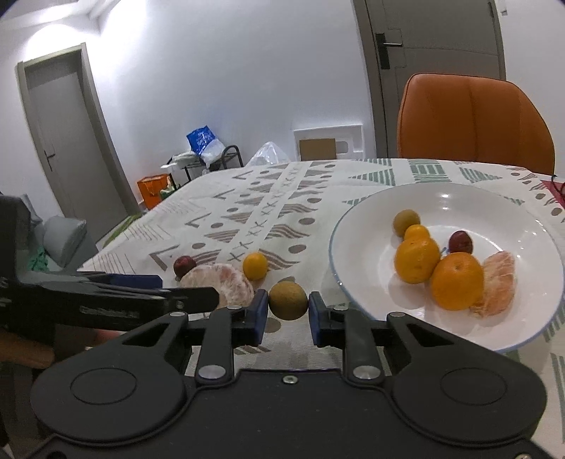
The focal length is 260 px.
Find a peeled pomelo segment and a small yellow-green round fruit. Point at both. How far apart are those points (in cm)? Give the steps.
Peeled pomelo segment: pixel (496, 282), depth ≈ 14.8 cm
Small yellow-green round fruit: pixel (287, 299), depth ≈ 12.7 cm
Offset across the image ≈ 15.3 cm
Depth offset = 14.8 - 12.7 = 2.1 cm
Total distance = sqrt(offset across the image^2 + depth offset^2) = sqrt(15.3^2 + 2.1^2) = 15.4 cm
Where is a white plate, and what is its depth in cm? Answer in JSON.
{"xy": [356, 226], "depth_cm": 23.7}
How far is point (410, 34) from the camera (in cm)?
106.2
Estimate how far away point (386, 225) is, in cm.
24.9
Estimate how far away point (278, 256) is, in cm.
26.6
